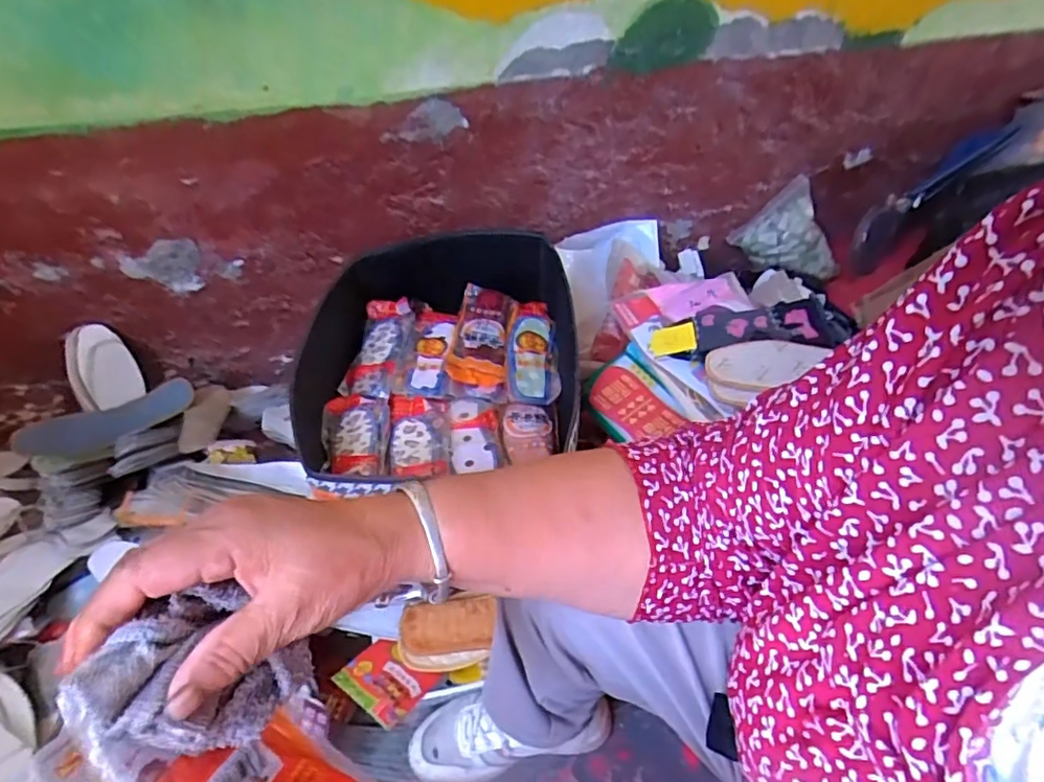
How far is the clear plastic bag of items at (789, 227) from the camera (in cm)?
134.9
